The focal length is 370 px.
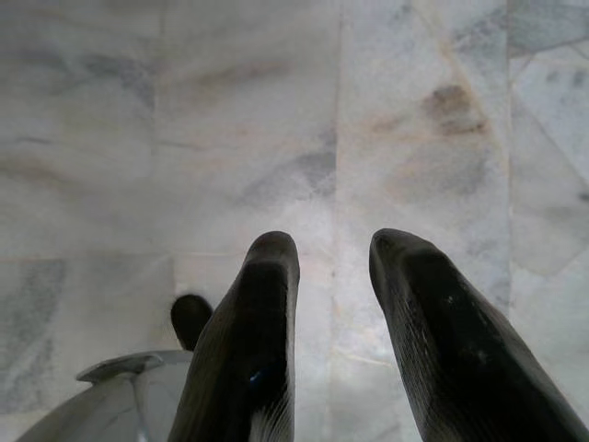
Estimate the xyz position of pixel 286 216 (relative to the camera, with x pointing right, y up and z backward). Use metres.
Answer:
(-0.014, 0.000, -0.670)

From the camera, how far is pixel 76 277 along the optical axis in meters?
0.643

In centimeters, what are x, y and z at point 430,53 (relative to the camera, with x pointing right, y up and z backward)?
(26.1, 31.5, -71.0)

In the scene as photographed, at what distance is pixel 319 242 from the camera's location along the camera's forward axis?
0.670 meters

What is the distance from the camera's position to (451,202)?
0.689 meters

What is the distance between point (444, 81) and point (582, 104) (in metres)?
0.274

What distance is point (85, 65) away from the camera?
69.0 centimetres

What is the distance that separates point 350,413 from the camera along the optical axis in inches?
25.64

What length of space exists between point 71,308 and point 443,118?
2.483ft

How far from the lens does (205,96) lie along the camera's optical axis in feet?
2.223

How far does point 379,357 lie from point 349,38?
0.595m

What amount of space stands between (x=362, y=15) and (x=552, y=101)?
1.330 feet

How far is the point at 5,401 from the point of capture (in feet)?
2.061

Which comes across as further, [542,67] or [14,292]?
[542,67]

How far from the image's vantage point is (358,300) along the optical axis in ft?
2.181

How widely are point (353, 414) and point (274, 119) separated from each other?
548 mm

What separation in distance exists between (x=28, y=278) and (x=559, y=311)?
0.954 metres

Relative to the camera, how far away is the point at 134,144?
66.6 cm

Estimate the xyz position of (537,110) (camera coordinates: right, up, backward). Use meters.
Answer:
(0.468, 0.207, -0.711)
